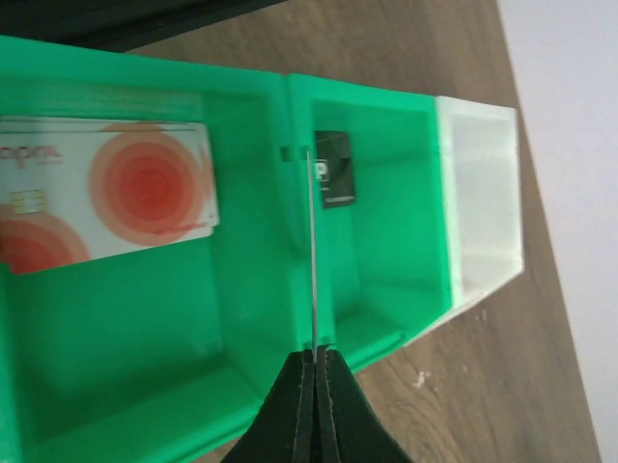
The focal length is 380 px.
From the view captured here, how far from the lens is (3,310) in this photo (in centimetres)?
15.1

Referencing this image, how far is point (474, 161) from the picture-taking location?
13.42 inches

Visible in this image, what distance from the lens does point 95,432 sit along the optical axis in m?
0.179

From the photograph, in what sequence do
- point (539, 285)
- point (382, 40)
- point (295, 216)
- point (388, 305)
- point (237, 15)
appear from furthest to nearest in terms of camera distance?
point (539, 285) > point (382, 40) > point (388, 305) > point (237, 15) > point (295, 216)

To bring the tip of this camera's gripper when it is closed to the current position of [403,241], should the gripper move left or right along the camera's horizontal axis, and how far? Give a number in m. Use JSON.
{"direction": "right", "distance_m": 0.063}

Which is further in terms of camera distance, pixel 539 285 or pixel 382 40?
pixel 539 285

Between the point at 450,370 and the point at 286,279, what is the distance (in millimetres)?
312

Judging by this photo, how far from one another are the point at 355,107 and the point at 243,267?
0.104m

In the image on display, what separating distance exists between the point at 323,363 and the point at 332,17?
0.285m

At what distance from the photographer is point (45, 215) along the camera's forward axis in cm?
15.2

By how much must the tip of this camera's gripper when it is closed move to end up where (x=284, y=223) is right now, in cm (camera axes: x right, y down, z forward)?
(-1.3, -4.0, 7.0)

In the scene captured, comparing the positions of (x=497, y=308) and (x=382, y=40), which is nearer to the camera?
(x=382, y=40)

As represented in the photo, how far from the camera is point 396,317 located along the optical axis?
282 millimetres

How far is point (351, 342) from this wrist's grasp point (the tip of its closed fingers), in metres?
0.168

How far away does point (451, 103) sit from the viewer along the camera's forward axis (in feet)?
0.820

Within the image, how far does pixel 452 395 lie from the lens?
40.9 centimetres

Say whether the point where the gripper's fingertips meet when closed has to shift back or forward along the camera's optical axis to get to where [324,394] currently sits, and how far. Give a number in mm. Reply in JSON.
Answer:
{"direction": "back", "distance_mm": 26}

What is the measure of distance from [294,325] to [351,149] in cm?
16.0

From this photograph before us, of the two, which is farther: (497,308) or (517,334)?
(517,334)

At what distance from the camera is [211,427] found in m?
0.182

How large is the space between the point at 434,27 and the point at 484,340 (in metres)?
0.356

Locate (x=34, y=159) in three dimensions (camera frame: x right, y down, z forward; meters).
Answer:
(-0.111, -0.030, 0.149)

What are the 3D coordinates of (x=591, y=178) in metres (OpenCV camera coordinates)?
(0.384, -0.077, 0.515)

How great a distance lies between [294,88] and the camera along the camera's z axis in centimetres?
16.6

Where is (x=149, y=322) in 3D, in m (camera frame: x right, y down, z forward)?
(-0.088, 0.047, 0.203)

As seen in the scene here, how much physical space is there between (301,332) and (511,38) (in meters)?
0.508

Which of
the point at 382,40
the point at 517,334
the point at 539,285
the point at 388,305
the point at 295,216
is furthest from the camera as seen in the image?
the point at 539,285
